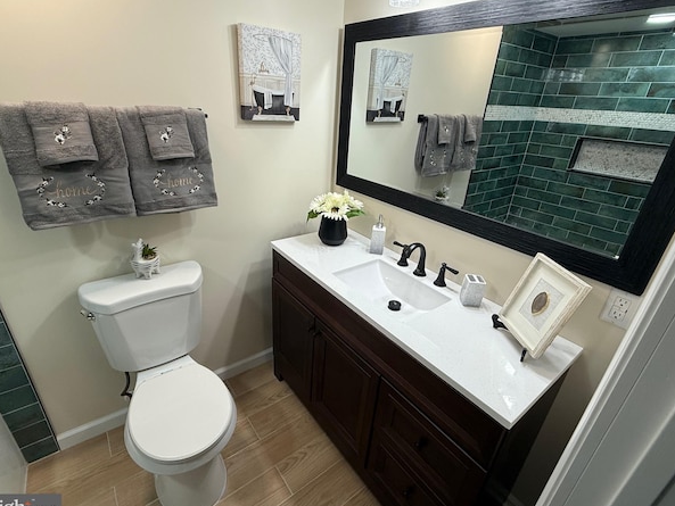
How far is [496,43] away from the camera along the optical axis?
1.16 m

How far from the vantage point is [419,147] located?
4.96 ft

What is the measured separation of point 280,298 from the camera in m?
1.74

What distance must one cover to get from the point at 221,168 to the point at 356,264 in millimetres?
765

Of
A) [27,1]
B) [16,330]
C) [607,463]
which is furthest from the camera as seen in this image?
[16,330]

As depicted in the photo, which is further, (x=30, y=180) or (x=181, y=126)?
(x=181, y=126)

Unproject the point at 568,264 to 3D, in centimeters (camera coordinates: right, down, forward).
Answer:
(73, 4, 108)

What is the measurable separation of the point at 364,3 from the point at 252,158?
873mm

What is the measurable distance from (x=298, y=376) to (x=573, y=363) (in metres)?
1.22

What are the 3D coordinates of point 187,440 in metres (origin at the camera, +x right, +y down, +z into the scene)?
(-0.52, 0.64, 1.17)

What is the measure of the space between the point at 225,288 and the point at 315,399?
29.1 inches

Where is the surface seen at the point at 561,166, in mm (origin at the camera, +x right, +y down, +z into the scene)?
(707, -273, 1071)

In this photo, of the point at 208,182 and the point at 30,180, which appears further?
the point at 208,182

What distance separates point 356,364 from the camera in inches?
51.8

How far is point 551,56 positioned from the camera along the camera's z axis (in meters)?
1.03

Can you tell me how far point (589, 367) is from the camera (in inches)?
43.4

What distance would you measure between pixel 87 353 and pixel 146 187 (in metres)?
0.82

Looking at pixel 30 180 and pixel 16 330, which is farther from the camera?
pixel 16 330

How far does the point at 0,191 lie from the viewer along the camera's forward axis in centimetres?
114

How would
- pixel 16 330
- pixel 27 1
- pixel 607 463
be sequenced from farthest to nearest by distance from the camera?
pixel 16 330 > pixel 27 1 > pixel 607 463

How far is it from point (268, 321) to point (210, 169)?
102 cm

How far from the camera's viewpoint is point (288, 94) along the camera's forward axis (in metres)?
1.60

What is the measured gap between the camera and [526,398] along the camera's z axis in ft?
2.96
